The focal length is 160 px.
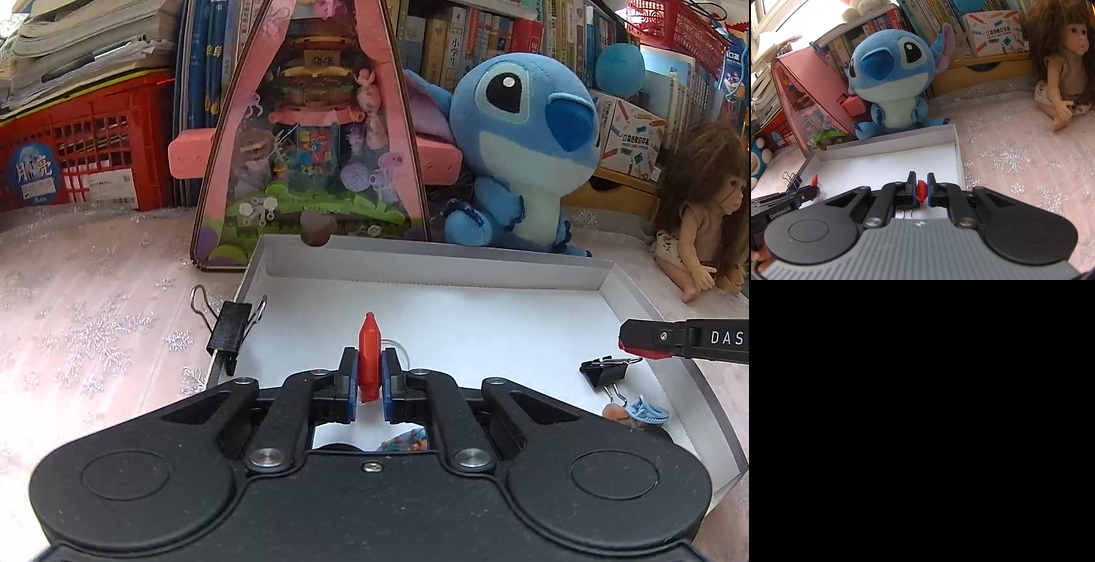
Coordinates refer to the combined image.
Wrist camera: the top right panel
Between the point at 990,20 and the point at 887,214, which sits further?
the point at 990,20

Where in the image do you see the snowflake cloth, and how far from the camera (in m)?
(1020, 155), 0.183 m

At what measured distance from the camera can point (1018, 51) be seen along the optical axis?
262mm

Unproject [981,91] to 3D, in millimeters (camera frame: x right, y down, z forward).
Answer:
(123, -94, 300)

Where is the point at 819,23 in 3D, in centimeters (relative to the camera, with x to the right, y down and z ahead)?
(-36.0, -40.2, 37.0)

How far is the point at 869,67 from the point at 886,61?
1.00 inches

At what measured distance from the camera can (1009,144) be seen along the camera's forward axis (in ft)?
0.66

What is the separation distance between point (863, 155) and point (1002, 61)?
1.084ft

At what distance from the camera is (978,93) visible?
30.1 centimetres

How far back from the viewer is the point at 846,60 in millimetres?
325

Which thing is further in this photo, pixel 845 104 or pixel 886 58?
pixel 845 104

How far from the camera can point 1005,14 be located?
0.22 meters

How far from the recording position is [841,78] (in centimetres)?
31.6

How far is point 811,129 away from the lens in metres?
0.29

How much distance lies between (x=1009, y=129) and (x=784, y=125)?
0.60 meters

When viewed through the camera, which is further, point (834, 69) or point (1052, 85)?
point (834, 69)

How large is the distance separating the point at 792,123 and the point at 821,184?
152 millimetres

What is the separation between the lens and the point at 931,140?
23.7cm
